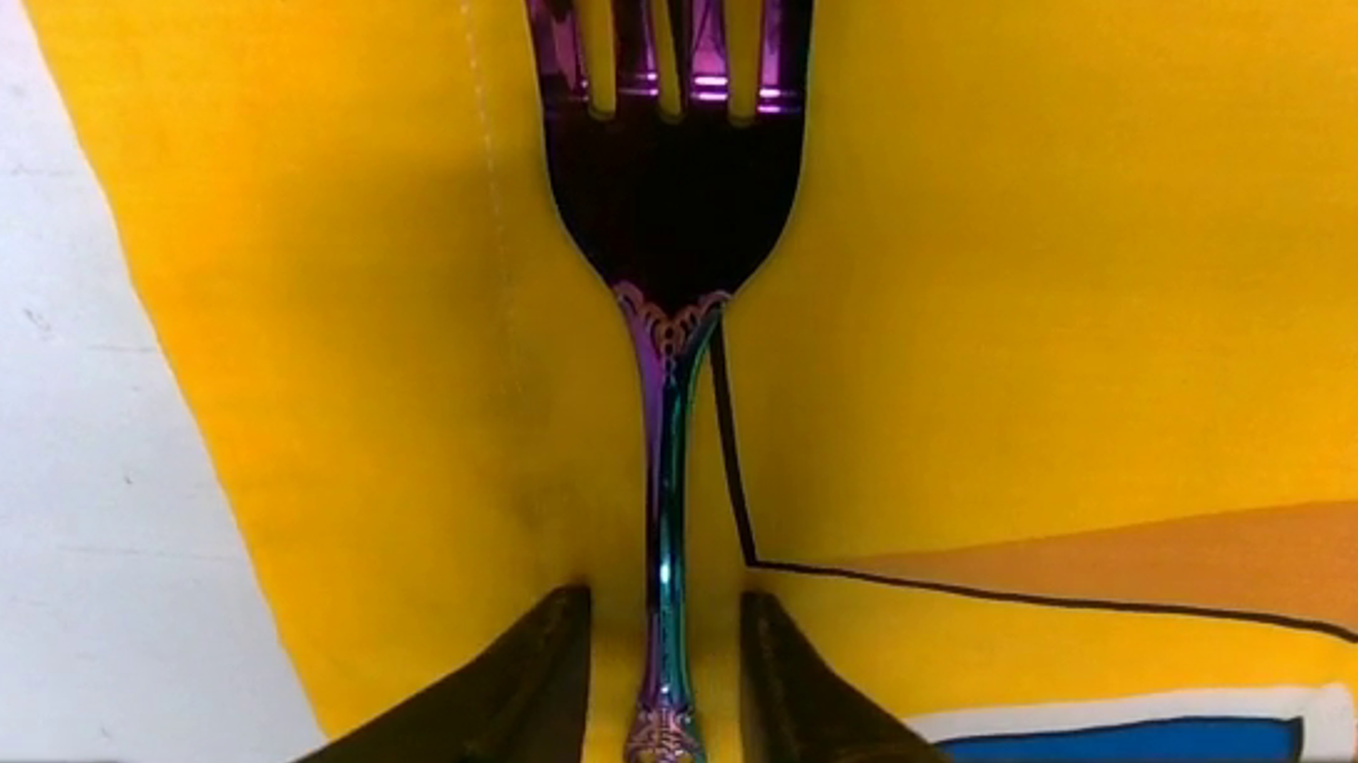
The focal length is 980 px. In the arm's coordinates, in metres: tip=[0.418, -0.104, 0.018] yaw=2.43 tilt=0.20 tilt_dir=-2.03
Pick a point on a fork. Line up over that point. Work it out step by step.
Fork: pixel (674, 200)
Spot straight below the gripper: (661, 613)
Offset right in the image: about 0.004 m
Offset up in the image: about 0.068 m
Image right, in the arm's axes = (cos(yaw), sin(yaw)) = (cos(2.43), sin(2.43)) = (-0.757, 0.653)
Image up, in the arm's axes = (-sin(yaw), cos(yaw)) = (-0.653, -0.757)
Move = offset right * image right + offset up * image up = 0.004 * (-0.757, 0.653) + 0.068 * (-0.653, -0.757) = (-0.047, -0.049) m
Goal = tip + move = (0.418, -0.104) + (-0.047, -0.049) = (0.371, -0.153) m
Distance to move = sqrt((-0.047)^2 + (-0.049)^2) = 0.068 m
Already lined up (within 0.02 m)? 0.068 >= 0.02, so no
